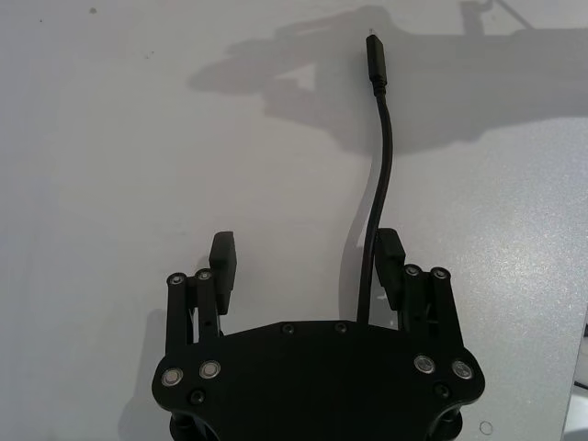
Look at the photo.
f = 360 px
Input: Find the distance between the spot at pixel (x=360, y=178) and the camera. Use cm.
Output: That's 19.9 centimeters.
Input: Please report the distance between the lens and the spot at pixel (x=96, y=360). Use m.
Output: Maybe 0.185 meters.
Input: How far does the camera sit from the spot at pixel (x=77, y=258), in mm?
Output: Maybe 202 millimeters.
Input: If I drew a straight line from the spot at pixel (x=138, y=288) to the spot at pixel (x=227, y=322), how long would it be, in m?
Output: Somewhere around 0.053 meters.
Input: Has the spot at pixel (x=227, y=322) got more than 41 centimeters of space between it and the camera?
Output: No
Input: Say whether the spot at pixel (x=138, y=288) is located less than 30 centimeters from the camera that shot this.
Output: Yes
